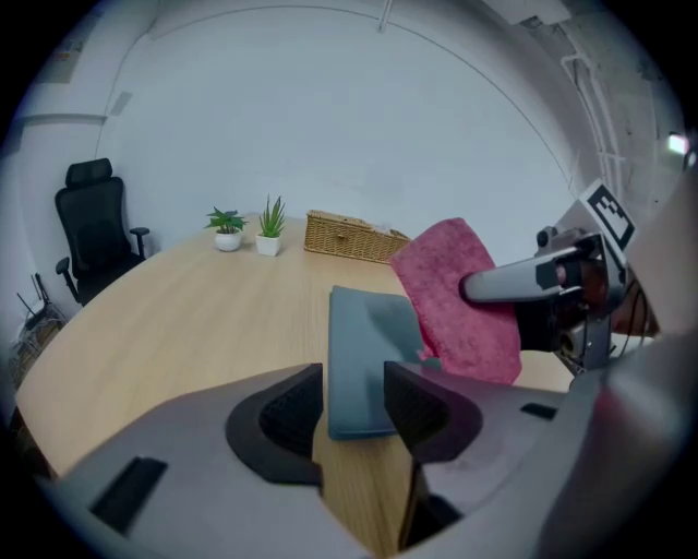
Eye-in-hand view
The range from the camera to the surface at (349, 259) is 461 mm.
From the surface at (438, 378) to the cloth @ (455, 297) it is 87 mm.
The photo places the cloth @ (455, 297) at a depth of 128 mm.
